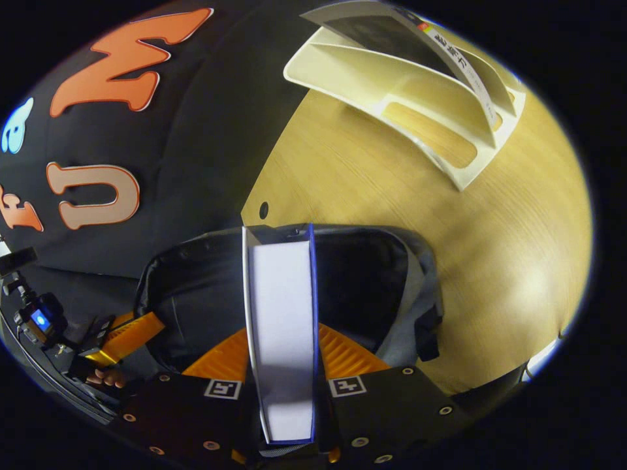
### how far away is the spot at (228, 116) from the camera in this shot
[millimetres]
Approximately 414 mm.

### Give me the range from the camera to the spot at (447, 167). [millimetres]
Approximately 208 mm.

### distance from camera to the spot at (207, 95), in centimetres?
Approximately 33.0 cm.

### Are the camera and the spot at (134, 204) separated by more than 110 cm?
Nope.

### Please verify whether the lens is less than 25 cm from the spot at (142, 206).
Nope.

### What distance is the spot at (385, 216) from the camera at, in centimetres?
Approximately 29.1 cm.

